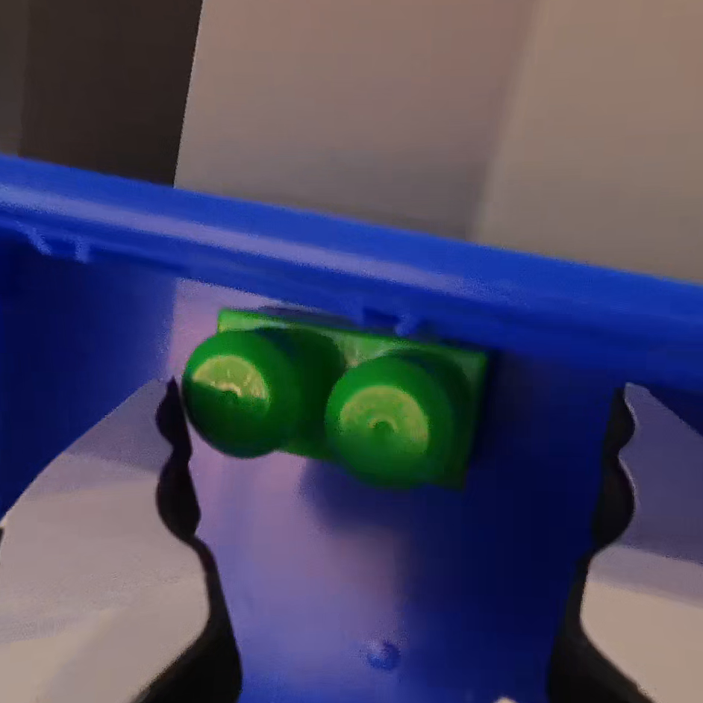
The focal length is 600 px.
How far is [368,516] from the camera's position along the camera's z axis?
15.9cm

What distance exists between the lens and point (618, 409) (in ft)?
0.358

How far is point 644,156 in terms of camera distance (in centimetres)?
13.4

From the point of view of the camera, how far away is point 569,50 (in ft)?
0.449

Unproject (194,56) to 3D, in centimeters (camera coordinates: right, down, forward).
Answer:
(-3.8, -7.1, 16.4)

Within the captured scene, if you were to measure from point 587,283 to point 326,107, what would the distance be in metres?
0.119

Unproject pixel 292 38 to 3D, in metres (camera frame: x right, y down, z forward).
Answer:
(-0.013, -0.073, 0.156)

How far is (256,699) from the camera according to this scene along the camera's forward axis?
17.5cm

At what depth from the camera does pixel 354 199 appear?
15.5cm

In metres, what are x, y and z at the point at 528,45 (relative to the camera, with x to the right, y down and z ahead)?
(0.040, -0.066, 0.140)

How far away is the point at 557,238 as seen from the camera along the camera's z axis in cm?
14.1

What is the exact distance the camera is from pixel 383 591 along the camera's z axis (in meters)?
0.159

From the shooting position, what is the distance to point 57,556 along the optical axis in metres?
0.081
